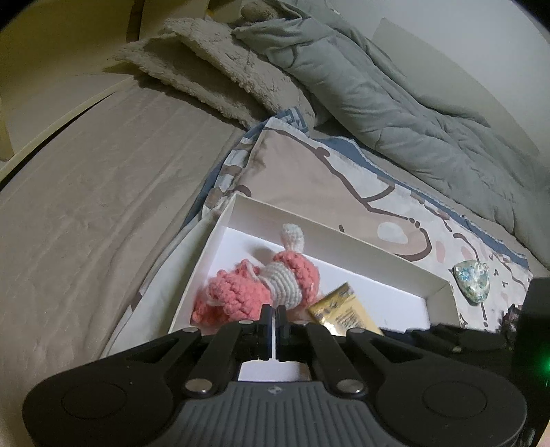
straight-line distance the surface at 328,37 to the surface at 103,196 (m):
0.55
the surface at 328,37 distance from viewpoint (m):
0.42
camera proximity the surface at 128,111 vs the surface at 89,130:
surface at 89,130
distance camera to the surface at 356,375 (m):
0.06
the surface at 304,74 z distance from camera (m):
0.43
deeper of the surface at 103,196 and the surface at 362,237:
surface at 362,237
